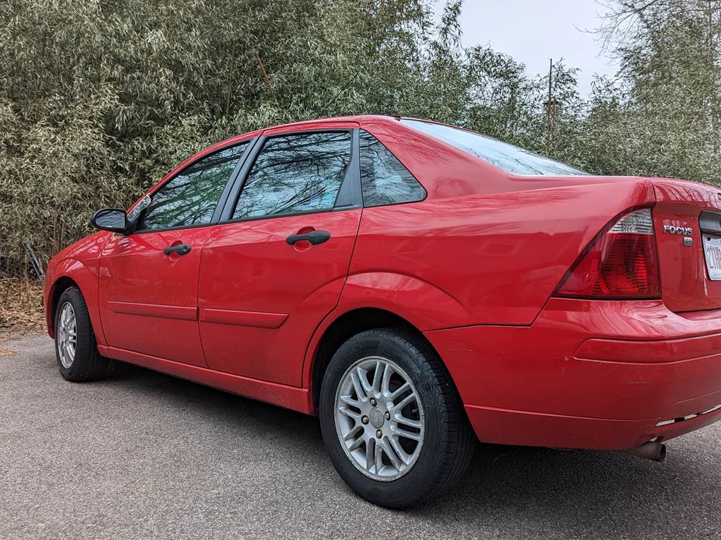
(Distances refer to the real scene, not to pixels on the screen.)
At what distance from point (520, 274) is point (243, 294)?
139 centimetres

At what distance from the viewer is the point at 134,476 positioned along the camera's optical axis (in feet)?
8.06

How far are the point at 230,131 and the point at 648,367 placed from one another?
715 cm

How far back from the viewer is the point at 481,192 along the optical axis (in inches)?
79.0

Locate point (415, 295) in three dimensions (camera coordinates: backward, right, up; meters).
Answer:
(-2.03, 0.19, -0.09)

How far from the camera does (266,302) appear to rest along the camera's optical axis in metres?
2.59

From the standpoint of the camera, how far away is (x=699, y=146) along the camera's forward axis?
26.9ft

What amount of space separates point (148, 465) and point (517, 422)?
5.56ft

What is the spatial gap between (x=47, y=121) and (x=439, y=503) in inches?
280

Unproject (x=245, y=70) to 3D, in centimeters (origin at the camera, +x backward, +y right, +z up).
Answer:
(-835, -165, 285)

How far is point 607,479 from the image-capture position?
7.97 ft

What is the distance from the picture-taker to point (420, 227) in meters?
2.07

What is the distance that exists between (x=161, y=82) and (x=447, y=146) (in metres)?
6.29

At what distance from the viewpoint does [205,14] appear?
8.04 metres

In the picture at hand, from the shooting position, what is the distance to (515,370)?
1799 millimetres

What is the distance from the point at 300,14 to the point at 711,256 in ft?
25.7

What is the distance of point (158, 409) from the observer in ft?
11.4

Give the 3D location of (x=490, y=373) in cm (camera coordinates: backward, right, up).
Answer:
(-185, 42, -34)

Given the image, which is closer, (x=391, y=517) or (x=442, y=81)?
(x=391, y=517)

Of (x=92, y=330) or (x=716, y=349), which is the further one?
(x=92, y=330)

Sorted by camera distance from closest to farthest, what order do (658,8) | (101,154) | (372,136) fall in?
(372,136) → (101,154) → (658,8)

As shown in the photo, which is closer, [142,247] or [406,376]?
[406,376]

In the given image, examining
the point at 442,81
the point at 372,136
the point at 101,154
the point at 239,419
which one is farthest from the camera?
the point at 442,81
